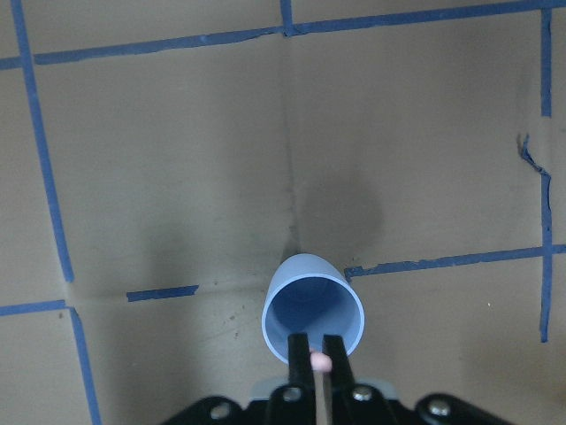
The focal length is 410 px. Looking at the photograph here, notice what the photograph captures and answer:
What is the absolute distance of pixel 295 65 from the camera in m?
0.382

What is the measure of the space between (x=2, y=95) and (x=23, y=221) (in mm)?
122

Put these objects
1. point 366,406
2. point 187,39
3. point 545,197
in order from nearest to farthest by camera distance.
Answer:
point 366,406
point 187,39
point 545,197

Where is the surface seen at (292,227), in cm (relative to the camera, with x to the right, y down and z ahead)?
(0.4, 1.8, 40.7)

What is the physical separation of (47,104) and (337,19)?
0.283m

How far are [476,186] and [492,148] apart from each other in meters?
0.039

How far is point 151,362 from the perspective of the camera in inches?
16.88

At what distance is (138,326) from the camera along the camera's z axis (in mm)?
422

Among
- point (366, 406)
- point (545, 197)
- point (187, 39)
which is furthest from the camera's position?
point (545, 197)

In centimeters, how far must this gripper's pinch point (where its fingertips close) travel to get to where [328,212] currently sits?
25.4

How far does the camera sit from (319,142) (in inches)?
15.52

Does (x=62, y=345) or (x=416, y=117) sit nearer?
(x=416, y=117)

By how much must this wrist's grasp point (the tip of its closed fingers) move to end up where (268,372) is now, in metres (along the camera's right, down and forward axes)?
(-0.032, 0.112, 0.273)

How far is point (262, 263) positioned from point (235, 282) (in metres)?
0.034

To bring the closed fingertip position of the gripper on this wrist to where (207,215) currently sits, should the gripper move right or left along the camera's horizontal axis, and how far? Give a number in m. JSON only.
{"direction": "left", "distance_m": 0.091}

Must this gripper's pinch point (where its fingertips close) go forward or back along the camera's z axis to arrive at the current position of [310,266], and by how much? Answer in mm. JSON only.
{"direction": "forward", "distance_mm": 175}

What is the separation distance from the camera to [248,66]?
1.253 ft

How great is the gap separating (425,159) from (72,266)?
367 millimetres

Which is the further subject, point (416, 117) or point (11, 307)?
point (11, 307)

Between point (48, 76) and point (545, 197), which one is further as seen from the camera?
point (545, 197)

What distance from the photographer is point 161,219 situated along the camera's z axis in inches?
15.92

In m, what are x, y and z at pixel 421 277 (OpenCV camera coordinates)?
(0.136, 0.069, 0.418)

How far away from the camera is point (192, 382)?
433mm

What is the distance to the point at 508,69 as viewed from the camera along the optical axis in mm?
385

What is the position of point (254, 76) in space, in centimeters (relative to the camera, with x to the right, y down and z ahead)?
(-3.2, -12.5, 38.3)

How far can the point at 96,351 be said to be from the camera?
426 millimetres

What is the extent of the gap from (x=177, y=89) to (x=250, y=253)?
0.173 meters
